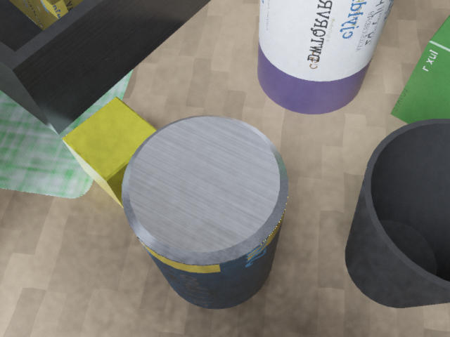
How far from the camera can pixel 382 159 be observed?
20.7 centimetres

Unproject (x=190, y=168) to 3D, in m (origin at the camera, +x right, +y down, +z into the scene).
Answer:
(-0.015, 0.000, 0.182)

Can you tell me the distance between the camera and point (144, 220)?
17.1 cm

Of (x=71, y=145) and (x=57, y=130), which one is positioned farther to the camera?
(x=57, y=130)

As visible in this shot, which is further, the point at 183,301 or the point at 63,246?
the point at 63,246

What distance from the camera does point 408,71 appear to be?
344 mm

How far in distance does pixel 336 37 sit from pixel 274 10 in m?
0.043

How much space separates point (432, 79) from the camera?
0.274 metres

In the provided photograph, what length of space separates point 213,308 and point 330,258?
0.083 m

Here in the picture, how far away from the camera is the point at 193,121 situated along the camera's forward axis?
19.4cm

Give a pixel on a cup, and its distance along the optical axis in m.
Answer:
(405, 219), 0.273 m

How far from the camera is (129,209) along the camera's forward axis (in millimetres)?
175

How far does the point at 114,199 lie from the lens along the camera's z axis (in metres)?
0.294

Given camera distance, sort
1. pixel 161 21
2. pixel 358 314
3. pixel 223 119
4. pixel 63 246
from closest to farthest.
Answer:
1. pixel 223 119
2. pixel 358 314
3. pixel 63 246
4. pixel 161 21

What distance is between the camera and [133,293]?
265 millimetres

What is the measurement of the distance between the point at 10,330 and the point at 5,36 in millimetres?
261

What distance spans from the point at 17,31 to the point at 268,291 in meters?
0.322

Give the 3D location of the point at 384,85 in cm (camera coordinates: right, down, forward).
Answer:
(13.1, -6.8, 33.8)
